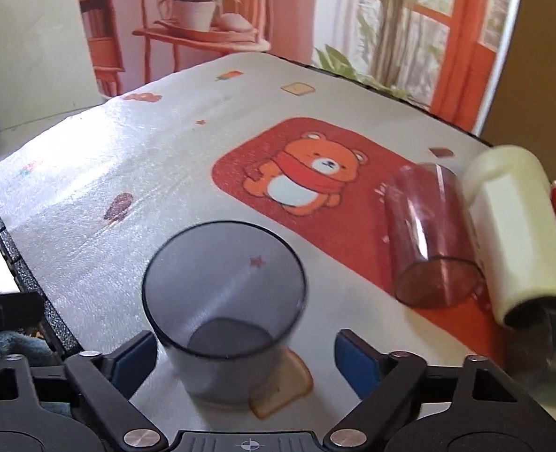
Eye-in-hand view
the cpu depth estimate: no cpu in this image
cream cup position in the image: (519, 230)
white mat visible: Y
